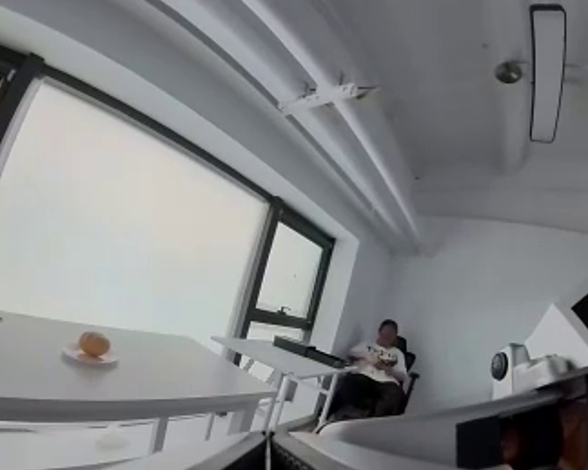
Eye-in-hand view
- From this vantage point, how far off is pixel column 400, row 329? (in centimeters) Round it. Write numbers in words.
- two hundred ninety-three centimetres
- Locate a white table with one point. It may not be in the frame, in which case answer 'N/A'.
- column 33, row 374
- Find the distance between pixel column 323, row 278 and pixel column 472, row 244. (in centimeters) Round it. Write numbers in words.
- one hundred seventy-eight centimetres
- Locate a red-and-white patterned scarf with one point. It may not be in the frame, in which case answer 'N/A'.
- N/A
